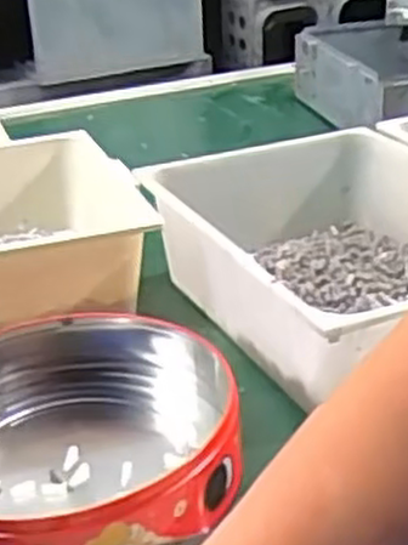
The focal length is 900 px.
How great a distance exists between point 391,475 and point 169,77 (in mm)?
1319

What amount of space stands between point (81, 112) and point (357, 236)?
648mm

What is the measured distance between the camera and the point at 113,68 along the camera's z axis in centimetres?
158.1

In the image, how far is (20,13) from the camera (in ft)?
4.983

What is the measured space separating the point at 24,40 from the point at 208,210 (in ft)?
2.486

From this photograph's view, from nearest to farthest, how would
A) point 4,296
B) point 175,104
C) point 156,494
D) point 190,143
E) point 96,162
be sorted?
point 156,494, point 4,296, point 96,162, point 190,143, point 175,104

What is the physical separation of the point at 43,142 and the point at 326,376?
0.481 m

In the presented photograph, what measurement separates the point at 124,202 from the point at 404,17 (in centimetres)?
47.1

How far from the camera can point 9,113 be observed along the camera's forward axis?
1.446 m

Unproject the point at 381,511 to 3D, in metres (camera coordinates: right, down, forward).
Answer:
(0.069, 0.093, 0.352)

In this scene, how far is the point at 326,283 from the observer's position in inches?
34.25

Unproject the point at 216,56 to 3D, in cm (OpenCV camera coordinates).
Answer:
(2.4, -40.6, 168.2)

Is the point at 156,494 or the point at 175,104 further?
the point at 175,104

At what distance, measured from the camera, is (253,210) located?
3.155 ft

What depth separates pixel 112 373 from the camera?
0.798 m

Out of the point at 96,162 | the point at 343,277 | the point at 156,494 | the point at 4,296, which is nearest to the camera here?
the point at 156,494

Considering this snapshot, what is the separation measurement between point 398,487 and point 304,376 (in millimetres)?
351

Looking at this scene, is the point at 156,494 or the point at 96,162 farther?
the point at 96,162

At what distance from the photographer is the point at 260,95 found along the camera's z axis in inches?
58.43

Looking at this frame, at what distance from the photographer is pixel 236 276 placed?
28.91 inches

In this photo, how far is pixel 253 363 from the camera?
789 mm

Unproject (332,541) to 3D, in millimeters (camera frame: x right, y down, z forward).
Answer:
(51, 106, 358)

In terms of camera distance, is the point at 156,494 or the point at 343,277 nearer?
the point at 156,494
